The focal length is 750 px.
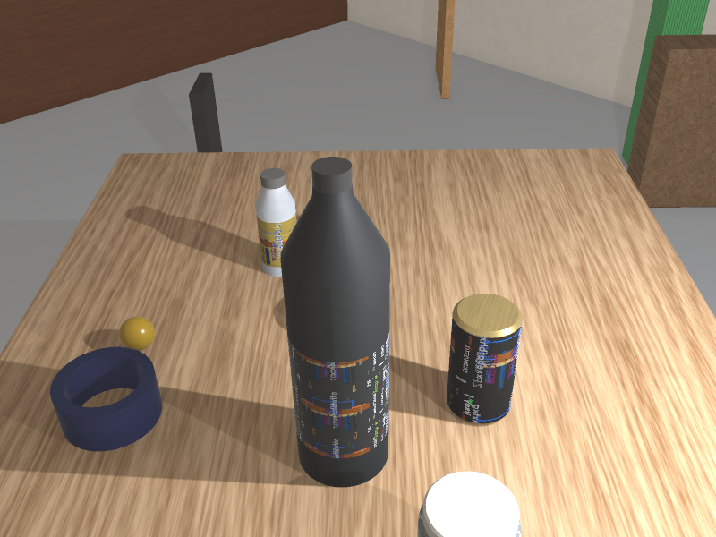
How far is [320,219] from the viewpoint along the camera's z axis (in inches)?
22.18

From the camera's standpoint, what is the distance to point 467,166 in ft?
4.010

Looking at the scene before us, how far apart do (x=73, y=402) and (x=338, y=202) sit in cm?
40.0

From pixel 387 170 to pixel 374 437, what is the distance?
62.2 cm

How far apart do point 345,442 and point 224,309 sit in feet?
1.045

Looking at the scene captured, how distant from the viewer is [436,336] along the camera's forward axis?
0.875m

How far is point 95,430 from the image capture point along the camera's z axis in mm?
724

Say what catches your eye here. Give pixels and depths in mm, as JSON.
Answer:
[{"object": "bottle", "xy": [274, 218], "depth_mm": 929}, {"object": "can", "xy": [483, 357], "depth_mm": 706}, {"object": "ball", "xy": [136, 333], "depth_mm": 839}]

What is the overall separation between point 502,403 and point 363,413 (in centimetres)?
16.9

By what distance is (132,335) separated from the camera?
83.8 cm

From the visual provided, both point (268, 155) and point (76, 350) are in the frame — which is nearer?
point (76, 350)

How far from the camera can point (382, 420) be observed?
680 millimetres

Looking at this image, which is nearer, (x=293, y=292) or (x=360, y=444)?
(x=293, y=292)

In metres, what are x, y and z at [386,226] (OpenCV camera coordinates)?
(0.040, -0.059, 1.076)

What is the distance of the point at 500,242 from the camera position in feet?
3.405

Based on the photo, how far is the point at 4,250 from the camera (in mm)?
2665

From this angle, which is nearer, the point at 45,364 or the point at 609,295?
the point at 45,364

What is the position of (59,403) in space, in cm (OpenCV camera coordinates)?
(-28.9, 13.1, 73.0)
